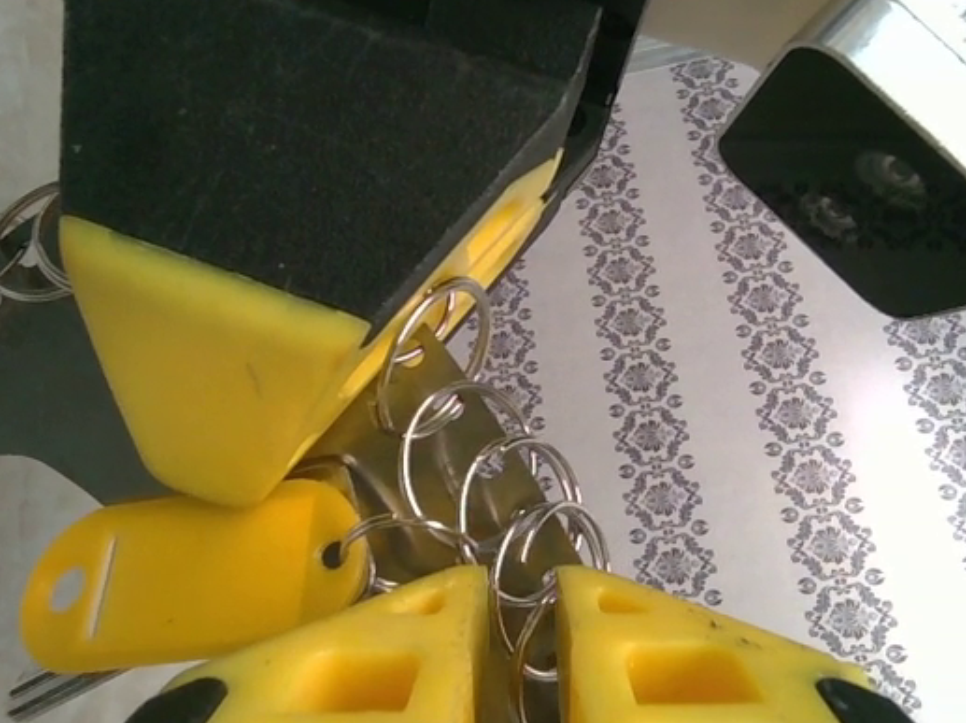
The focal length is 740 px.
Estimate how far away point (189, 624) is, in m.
0.089
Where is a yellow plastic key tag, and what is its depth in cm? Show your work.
Location: (159, 581)
Edge pixels: (22, 601), (365, 553)
Size in the image = √((365 - 22)² + (601 - 553)²) = 346 px
Physical size ≈ 4.5 cm
Depth = focal length · physical size / size in the image = 740 · 4.5 / 346 = 9.6 cm
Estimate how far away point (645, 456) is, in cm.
69.6
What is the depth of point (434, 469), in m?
0.099
